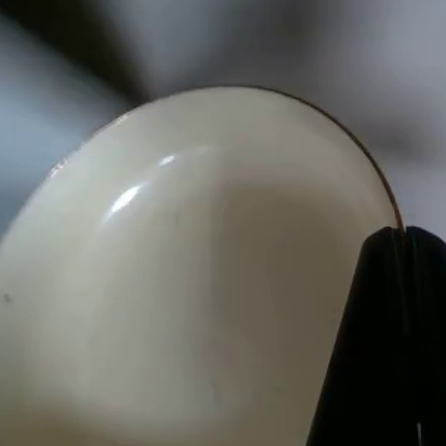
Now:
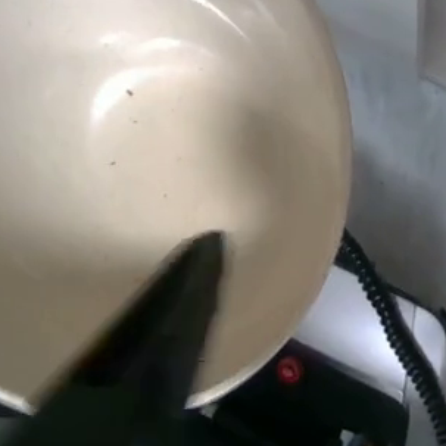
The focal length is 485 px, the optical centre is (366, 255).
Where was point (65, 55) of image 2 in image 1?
out of view
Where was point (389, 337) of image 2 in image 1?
out of view
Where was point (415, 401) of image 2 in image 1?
out of view
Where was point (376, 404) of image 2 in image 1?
out of view
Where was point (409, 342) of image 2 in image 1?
out of view
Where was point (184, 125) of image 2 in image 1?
out of view
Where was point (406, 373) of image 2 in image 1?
out of view
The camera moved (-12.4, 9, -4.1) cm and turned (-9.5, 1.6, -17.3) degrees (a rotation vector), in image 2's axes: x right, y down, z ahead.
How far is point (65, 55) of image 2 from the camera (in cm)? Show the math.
Same point in image 1: out of view, so can't triangulate
Depth ~ 16.3 cm
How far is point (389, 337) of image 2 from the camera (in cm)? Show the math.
Same point in image 1: out of view, so can't triangulate
Depth ~ 47.2 cm
